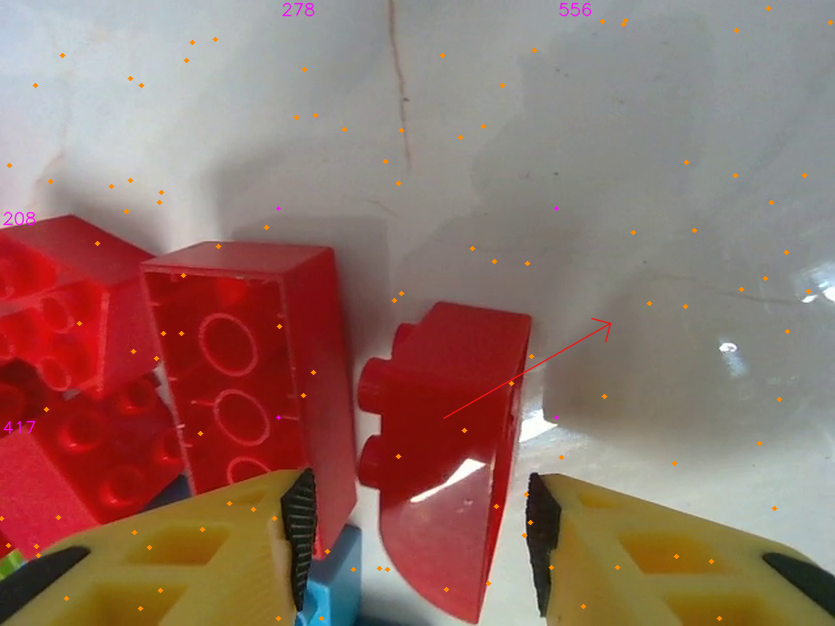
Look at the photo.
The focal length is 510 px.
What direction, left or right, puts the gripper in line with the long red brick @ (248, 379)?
left
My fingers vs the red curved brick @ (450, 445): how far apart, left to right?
right by 0.4 cm
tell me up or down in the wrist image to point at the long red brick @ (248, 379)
up
